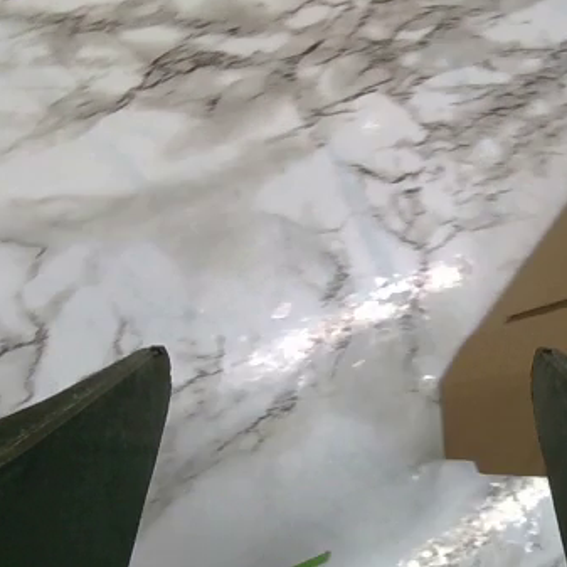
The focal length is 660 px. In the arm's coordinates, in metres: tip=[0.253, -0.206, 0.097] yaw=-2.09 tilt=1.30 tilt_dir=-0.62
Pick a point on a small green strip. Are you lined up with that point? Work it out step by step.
Small green strip: pixel (310, 564)
Going straight down, the gripper lands at: (276, 429)
Error right in the image ≈ 0.014 m
Error up in the image ≈ -0.042 m
Image right, in the arm's axes = (cos(yaw), sin(yaw)) = (cos(-2.09), sin(-2.09)) = (-0.496, -0.868)
Image up, in the arm's axes = (-sin(yaw), cos(yaw)) = (0.868, -0.496)
Move = error right × image right + error up × image up = 0.014 × (-0.496, -0.868) + (-0.042) × (0.868, -0.496) = (-0.043, 0.009) m
Goal = tip + move = (0.253, -0.206) + (-0.043, 0.009) = (0.210, -0.197) m
Distance to move = √((-0.043)² + 0.009²) = 0.044 m
Lined up (within 0.02 m)? 0.044 ≥ 0.02, so no
